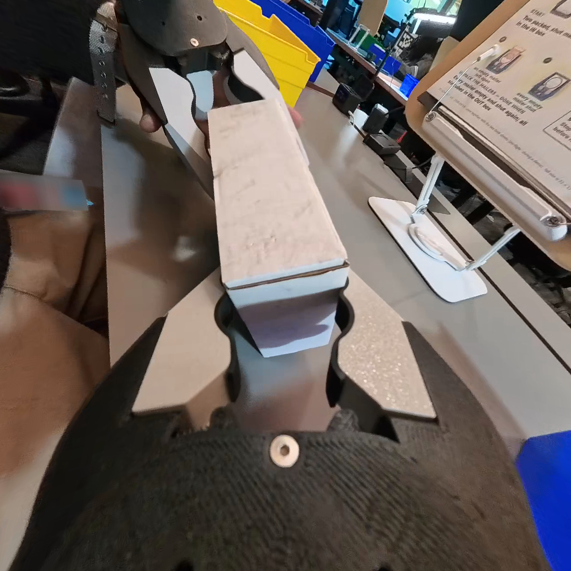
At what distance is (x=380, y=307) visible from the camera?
0.097 meters

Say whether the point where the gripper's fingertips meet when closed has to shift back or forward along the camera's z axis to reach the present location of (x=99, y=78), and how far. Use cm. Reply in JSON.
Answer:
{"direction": "forward", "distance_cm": 6.7}

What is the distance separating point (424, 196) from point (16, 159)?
4.753 ft

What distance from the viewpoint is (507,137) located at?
0.877ft

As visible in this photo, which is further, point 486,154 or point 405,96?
point 405,96

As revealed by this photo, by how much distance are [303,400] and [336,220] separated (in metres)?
0.255

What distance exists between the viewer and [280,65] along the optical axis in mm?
426

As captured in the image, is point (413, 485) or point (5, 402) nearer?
point (413, 485)

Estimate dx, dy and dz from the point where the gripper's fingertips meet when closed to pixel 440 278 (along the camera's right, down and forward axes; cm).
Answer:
(23.9, 0.4, 21.7)

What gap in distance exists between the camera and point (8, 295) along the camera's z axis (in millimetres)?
198

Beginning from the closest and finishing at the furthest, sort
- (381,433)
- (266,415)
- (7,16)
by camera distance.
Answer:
(381,433) < (266,415) < (7,16)

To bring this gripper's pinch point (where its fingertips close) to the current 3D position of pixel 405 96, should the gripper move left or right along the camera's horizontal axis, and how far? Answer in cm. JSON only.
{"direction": "right", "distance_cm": 95.3}

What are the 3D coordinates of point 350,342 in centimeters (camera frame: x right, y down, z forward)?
(2.2, 1.9, 8.1)

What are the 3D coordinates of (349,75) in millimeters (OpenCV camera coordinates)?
(592, -1951, 2222)

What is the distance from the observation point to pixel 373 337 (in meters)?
0.083

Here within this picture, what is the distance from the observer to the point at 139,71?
0.166 metres

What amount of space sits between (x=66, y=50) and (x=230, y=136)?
0.741ft

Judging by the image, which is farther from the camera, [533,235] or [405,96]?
[405,96]

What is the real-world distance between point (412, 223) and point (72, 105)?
827 mm

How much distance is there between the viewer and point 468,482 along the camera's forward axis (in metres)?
0.049

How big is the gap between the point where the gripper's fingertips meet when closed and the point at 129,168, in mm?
204

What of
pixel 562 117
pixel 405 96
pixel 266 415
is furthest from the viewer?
pixel 405 96

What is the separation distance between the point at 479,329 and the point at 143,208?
1.450 feet

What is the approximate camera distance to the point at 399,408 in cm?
6.2

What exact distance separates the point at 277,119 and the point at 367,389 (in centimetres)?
15.7

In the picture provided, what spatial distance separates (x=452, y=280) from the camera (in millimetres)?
384

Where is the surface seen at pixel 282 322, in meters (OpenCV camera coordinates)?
(-0.002, 0.020, 0.132)
